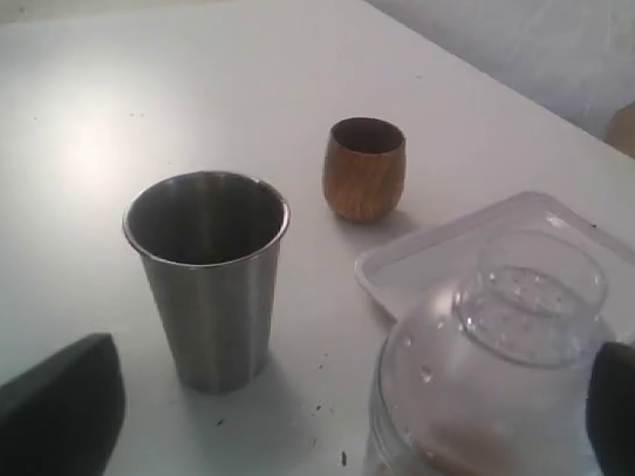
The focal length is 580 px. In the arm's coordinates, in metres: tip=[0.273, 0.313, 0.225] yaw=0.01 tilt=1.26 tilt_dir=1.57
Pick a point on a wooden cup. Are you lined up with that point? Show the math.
Wooden cup: at (366, 161)
Spot straight below the gripper: below the picture
Gap right in the picture ≈ 0.022 m
Gap up in the picture ≈ 0.353 m
Picture right, in the arm's axes = (cos(yaw), sin(yaw)) = (cos(0.01), sin(0.01)) = (1.000, 0.010)
Picture up, in the arm's axes = (-sin(yaw), cos(yaw)) = (-0.010, 1.000)
Move = gap right * picture right + gap up * picture up = 0.022 * (1.000, 0.010) + 0.353 * (-0.010, 1.000) = (0.018, 0.353) m
Target = tip + move = (0.273, 0.313) + (0.018, 0.353) = (0.291, 0.666) m
Distance to move = sqrt(0.018^2 + 0.353^2) = 0.353 m
Lined up (within 0.02 m)? 0.353 >= 0.02, so no
